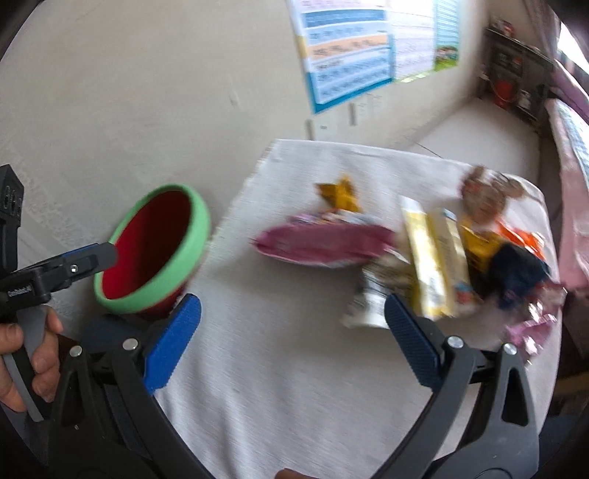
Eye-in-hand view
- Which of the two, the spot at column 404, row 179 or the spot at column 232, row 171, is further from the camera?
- the spot at column 232, row 171
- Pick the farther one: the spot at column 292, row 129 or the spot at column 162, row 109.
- the spot at column 292, row 129
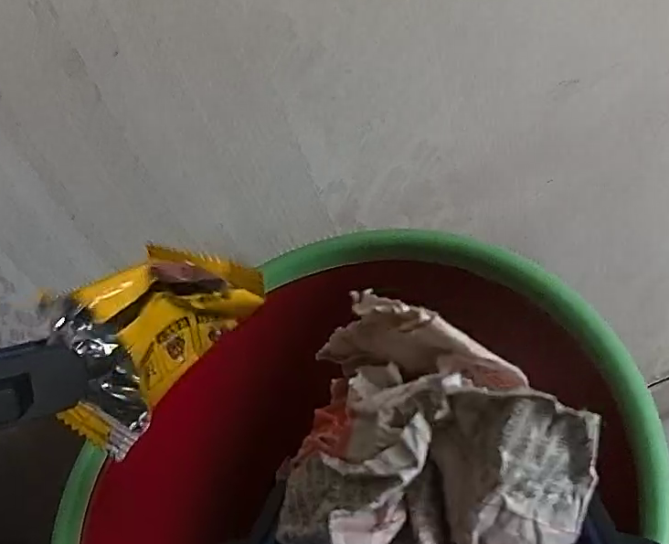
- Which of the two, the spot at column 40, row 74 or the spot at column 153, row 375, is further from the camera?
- the spot at column 40, row 74
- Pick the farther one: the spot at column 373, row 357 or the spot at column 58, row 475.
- the spot at column 58, row 475
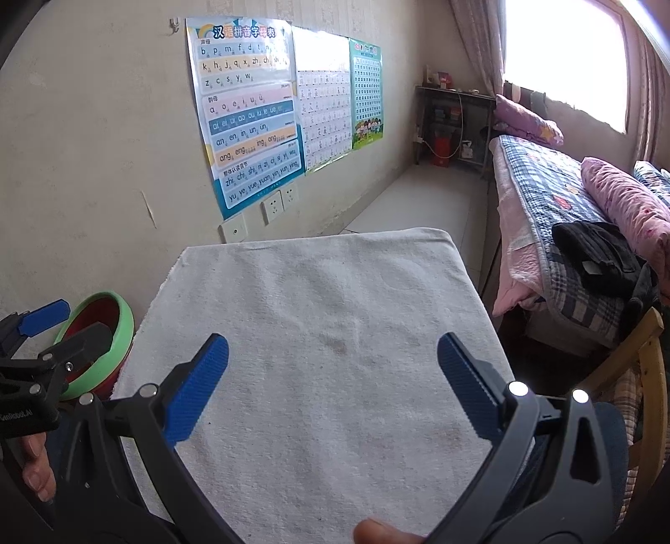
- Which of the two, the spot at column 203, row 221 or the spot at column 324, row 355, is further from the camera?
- the spot at column 203, row 221
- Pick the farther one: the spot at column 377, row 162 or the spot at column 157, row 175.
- the spot at column 377, row 162
